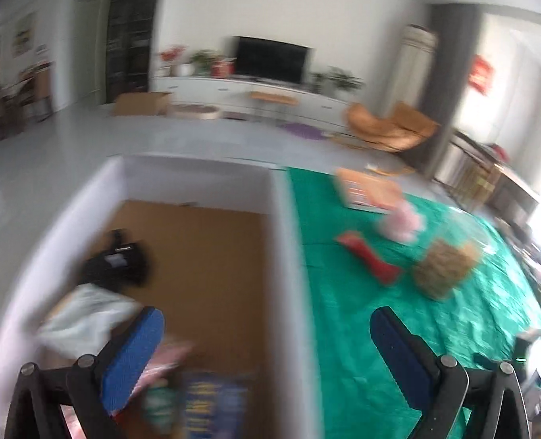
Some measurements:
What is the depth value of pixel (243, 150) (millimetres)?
1962
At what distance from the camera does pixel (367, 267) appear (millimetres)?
414
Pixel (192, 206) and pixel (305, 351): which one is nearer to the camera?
pixel (305, 351)
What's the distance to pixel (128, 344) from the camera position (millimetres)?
71
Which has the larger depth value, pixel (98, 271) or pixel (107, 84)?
pixel (107, 84)
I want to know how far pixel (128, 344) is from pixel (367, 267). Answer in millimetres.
415
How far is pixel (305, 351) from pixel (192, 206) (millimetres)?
344
